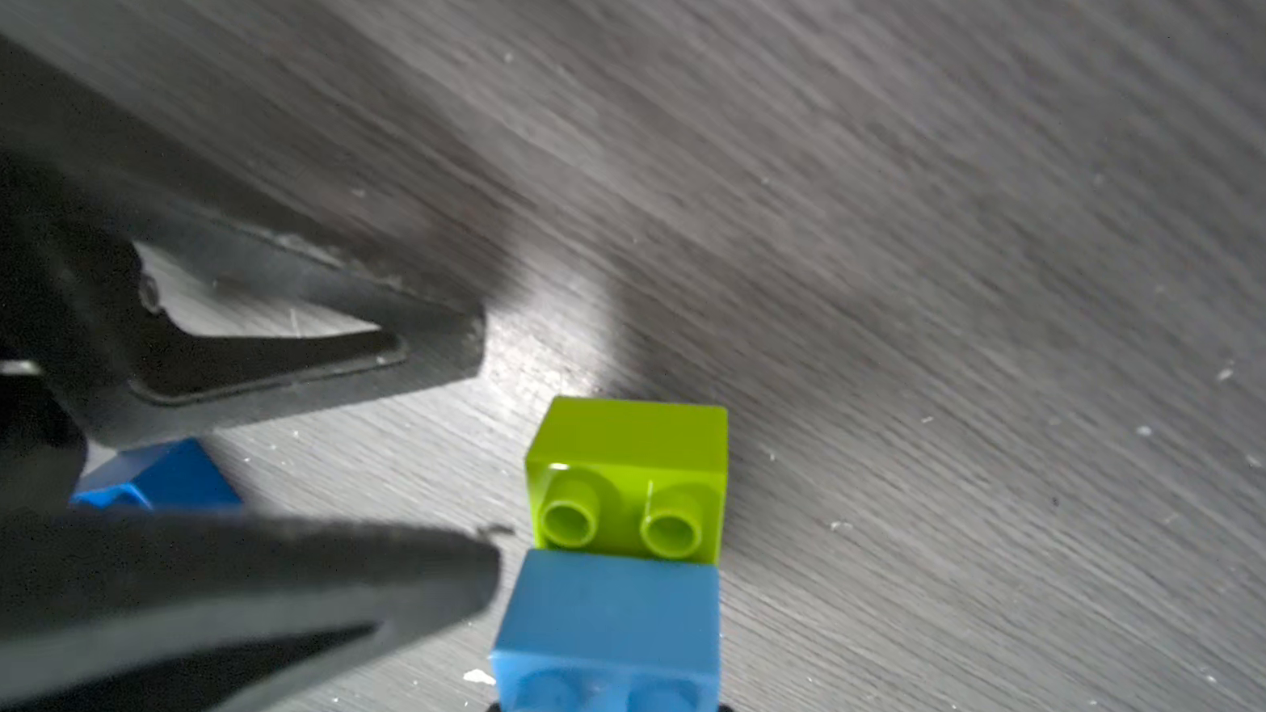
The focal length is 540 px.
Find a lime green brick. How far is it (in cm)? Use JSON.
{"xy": [628, 464], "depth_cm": 8.0}
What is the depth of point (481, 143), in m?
0.097
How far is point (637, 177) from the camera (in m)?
0.096
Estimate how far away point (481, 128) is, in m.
0.096
